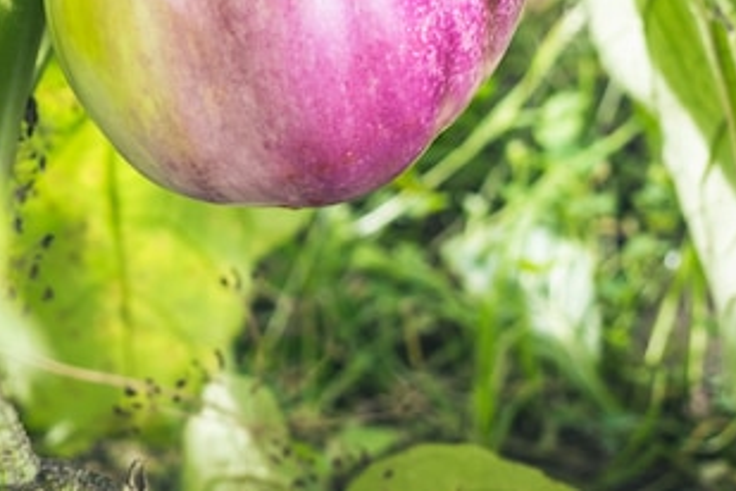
Is the green leaf @ x=122, y=280 farther from the camera than the green stem @ x=13, y=44? True or false? True.
Point x=375, y=144 is how far from the camera? Measure in centimeters. Answer in a sentence. From where the picture was taken, point x=375, y=144 is about 51.7 centimeters away.
Give the 3D distance separating point x=113, y=56 and the green leaf @ x=122, y=280. Measure in centimeters. Answer in a sentence. The Euclidean distance from point x=113, y=56 to the green leaf @ x=122, y=280 measures 28.2 centimeters.
What's the as-the-crow-flies distance from the green stem @ x=13, y=44 to point x=117, y=27? Measure in centimeters. Answer in a sentence. The segment joining the green stem @ x=13, y=44 and point x=117, y=27 has a length of 8.4 centimeters.
Estimate how far from the lens point x=375, y=141 is. Measure in centimeters. Answer in a sentence. The photo places point x=375, y=141 at a depth of 51.6 centimeters.
Check: point x=117, y=27 nearer than 69 centimeters to camera? True or false? True.
